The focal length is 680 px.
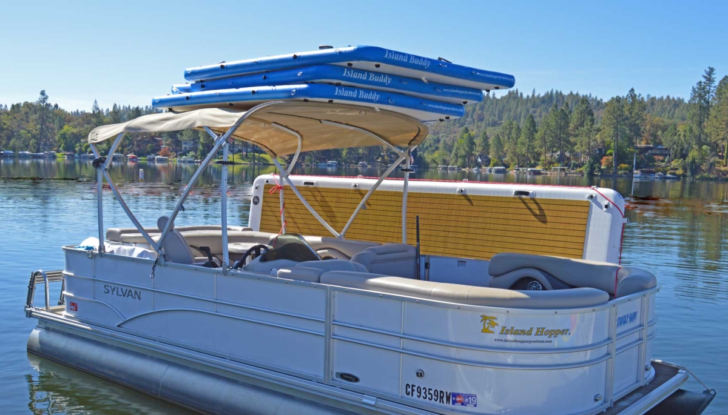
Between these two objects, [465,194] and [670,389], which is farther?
[465,194]

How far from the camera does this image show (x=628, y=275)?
633 centimetres

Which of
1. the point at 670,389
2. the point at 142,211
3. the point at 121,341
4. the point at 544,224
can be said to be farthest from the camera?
the point at 142,211

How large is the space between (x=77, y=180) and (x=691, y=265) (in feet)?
156

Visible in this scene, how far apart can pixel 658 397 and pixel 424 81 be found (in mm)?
3684

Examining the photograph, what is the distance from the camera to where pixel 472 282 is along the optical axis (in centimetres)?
899

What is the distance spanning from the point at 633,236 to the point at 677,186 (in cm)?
5687

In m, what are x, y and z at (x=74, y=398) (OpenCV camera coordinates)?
(-3.55, 2.34, 8.30)

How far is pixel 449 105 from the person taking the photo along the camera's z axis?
24.1 feet

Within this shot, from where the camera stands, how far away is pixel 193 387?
6879mm

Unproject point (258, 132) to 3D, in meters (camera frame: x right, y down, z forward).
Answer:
(-1.43, -1.02, 9.20)

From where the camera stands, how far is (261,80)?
6.66 meters

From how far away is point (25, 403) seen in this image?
8273 mm

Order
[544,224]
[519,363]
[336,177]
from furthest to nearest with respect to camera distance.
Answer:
[336,177]
[544,224]
[519,363]

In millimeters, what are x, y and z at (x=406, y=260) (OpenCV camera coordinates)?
(527, 668, 8469)

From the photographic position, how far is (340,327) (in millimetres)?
5836

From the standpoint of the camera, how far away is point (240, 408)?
643 cm

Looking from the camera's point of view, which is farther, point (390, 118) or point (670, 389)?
point (390, 118)

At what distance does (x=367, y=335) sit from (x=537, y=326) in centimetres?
143

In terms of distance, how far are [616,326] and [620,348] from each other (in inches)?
13.5

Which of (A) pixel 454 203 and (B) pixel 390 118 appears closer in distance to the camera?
(B) pixel 390 118

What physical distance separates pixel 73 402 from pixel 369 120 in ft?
16.2

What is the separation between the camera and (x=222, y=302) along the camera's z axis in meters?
6.69
